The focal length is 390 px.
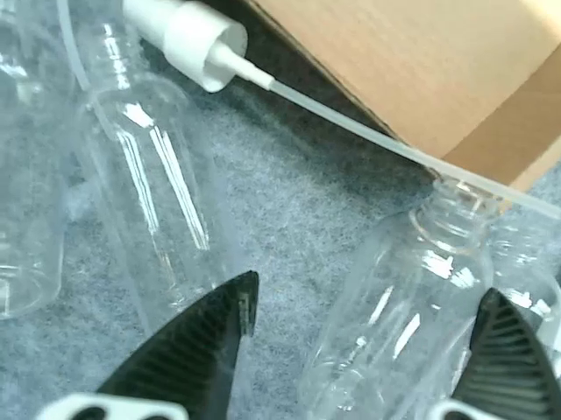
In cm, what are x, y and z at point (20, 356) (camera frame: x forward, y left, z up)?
(17.4, 11.9, -6.5)

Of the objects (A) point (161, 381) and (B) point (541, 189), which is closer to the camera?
(A) point (161, 381)

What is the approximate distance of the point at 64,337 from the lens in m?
0.173

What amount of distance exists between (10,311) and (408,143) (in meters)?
0.180

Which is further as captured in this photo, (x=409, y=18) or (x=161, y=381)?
(x=409, y=18)

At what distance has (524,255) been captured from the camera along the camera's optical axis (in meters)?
0.173

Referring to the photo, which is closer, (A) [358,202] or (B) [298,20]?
(B) [298,20]

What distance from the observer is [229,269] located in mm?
168

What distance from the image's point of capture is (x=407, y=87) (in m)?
0.151

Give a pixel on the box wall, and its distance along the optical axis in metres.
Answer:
(421, 61), 0.149 metres

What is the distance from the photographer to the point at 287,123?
0.153 metres

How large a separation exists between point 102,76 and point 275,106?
6.4cm

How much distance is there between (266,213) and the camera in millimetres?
162

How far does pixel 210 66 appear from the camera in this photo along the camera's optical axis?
0.130 meters

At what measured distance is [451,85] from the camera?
0.496ft

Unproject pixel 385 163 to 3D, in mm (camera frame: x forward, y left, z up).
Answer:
(159, -38, 19)

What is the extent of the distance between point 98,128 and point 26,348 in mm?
104
